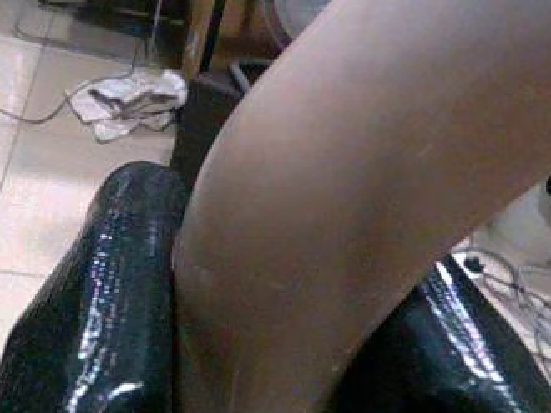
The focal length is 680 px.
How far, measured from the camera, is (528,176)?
0.066m

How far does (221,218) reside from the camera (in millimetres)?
62

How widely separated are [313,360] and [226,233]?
0.59 inches

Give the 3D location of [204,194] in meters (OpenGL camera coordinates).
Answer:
(-0.007, 0.001, -0.065)

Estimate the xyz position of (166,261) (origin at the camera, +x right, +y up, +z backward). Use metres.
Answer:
(-0.011, -0.006, -0.069)

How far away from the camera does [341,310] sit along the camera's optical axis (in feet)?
0.208

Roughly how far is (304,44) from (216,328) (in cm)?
2.8

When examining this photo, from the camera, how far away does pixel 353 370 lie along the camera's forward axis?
0.231 ft

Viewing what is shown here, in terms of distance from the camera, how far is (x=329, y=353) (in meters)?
0.067

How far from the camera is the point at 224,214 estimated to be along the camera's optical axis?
6.2cm

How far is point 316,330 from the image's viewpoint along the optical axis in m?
0.064

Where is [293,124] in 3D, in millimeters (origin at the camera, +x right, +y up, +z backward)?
(1, 7, -59)

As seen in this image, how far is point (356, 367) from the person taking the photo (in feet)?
0.230

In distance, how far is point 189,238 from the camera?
0.067 metres
